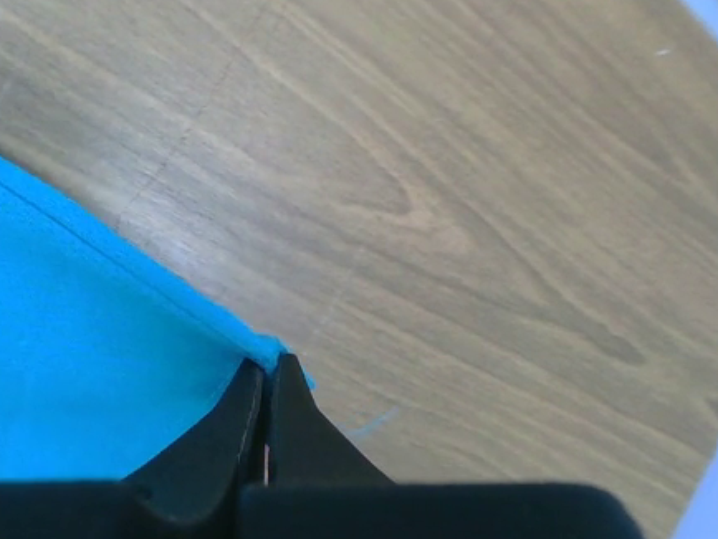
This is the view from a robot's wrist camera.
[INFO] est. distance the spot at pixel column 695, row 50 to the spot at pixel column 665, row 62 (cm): 2
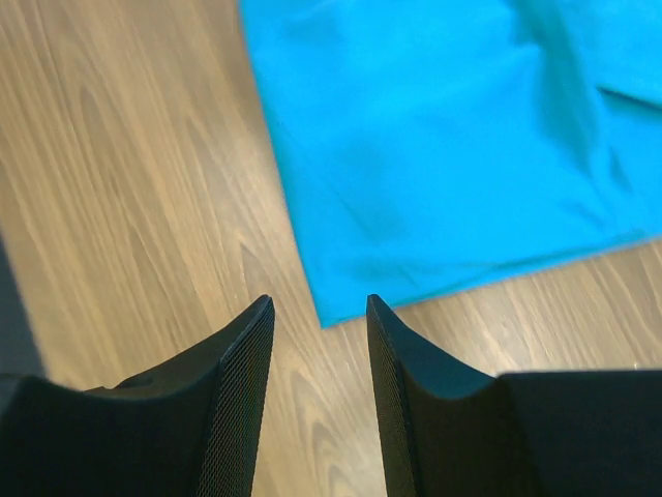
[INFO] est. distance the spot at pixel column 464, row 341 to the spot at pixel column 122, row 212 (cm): 25
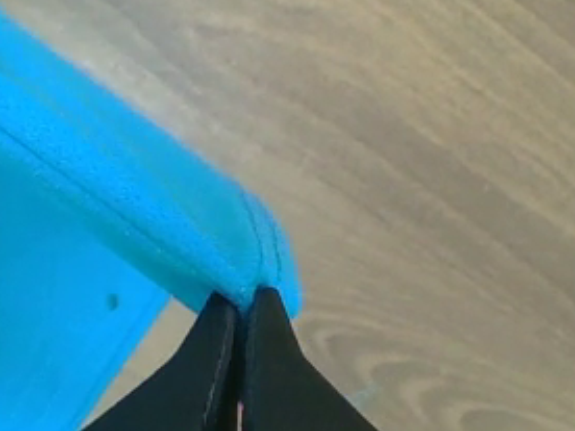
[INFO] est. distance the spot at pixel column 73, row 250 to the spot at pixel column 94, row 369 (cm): 4
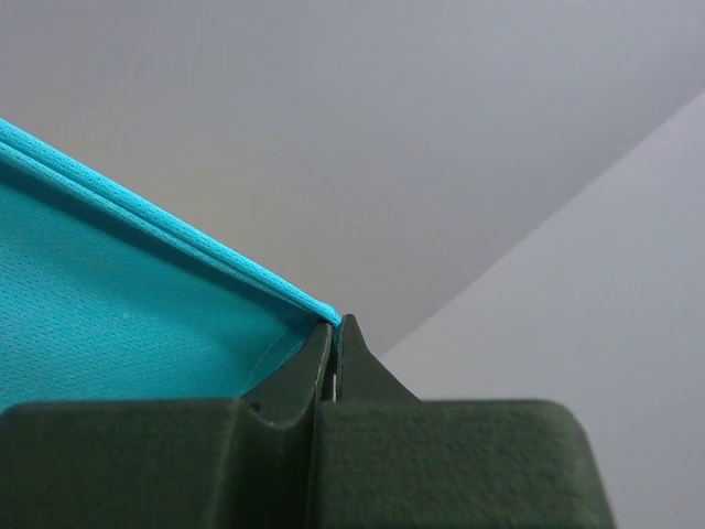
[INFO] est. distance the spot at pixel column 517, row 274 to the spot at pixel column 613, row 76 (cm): 25
